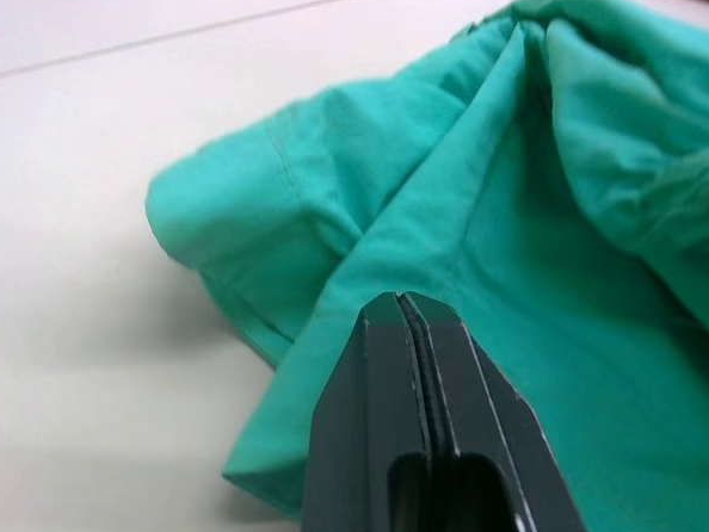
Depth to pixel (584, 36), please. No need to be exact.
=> approx. 14 cm
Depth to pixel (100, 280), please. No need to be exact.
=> approx. 13 cm
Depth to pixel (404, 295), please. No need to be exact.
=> approx. 9 cm
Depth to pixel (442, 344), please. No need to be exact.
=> approx. 7 cm
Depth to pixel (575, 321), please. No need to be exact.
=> approx. 12 cm
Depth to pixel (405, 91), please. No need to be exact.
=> approx. 13 cm
